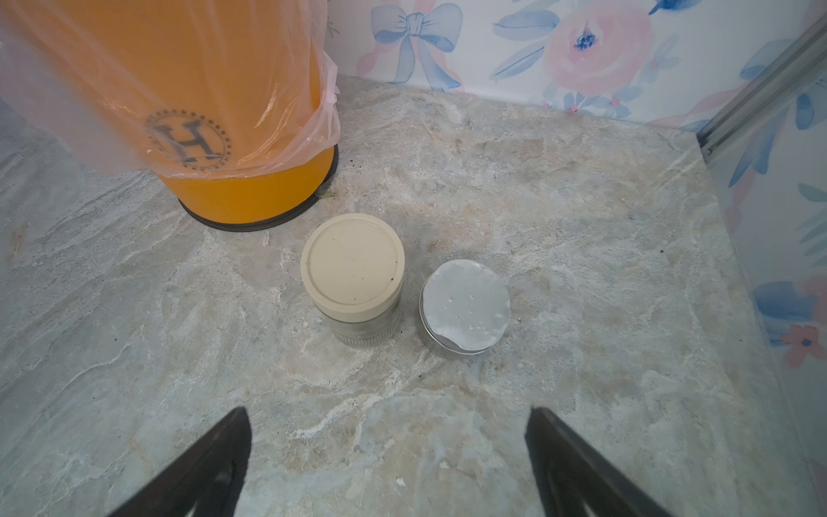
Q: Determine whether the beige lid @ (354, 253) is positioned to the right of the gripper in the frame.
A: no
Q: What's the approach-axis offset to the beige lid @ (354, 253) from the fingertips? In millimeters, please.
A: ~139 millimeters
